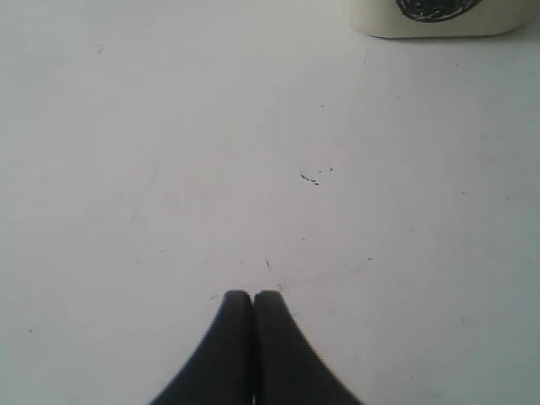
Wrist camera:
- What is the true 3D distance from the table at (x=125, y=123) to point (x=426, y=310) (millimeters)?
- Approximately 250 millimetres.
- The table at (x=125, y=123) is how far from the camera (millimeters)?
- Approximately 379 millimetres.
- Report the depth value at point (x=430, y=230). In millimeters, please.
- Approximately 291 millimetres.
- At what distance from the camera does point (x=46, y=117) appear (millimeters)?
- Approximately 390 millimetres.
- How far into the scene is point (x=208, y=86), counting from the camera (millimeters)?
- Approximately 407 millimetres.
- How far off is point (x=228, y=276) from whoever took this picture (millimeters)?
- Approximately 276 millimetres.
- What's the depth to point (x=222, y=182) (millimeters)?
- Approximately 328 millimetres.
